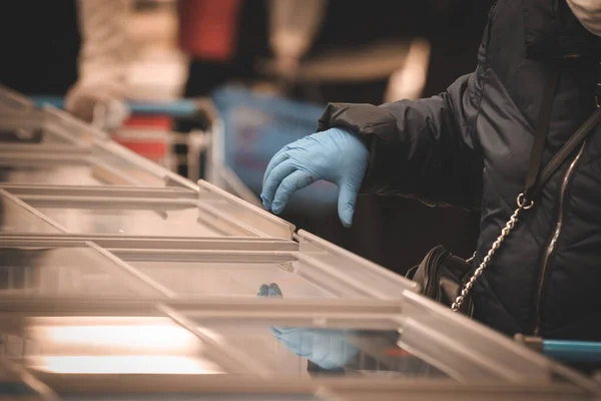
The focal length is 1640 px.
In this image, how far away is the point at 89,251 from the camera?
9.42 feet

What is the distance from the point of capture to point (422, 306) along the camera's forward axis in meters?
2.24

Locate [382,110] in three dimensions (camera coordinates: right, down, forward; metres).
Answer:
(0.17, -0.18, 3.35)

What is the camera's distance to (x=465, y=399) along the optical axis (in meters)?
1.76

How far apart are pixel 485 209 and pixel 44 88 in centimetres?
1026

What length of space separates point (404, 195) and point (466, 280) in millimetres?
476

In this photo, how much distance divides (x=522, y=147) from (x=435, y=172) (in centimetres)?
44

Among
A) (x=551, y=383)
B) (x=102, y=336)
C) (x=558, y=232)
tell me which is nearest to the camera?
(x=551, y=383)

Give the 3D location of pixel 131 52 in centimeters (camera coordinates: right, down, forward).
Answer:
(-89, -78, 865)

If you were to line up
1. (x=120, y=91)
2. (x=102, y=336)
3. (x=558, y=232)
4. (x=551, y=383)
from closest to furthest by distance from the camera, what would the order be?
(x=551, y=383) → (x=102, y=336) → (x=558, y=232) → (x=120, y=91)

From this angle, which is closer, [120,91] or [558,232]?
[558,232]

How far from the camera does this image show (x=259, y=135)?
9802mm

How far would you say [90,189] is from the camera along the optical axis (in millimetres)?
3817

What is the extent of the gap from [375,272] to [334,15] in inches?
446

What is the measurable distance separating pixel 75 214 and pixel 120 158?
89 centimetres

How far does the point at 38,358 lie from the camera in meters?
1.97

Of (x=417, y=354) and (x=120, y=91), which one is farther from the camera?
(x=120, y=91)

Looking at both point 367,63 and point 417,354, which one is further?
point 367,63

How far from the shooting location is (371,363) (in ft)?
6.78

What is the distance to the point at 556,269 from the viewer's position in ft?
9.41

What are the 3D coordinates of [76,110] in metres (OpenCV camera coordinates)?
(-0.99, -0.40, 7.30)

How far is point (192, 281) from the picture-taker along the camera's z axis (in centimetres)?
262

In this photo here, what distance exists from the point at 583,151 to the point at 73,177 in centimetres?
176
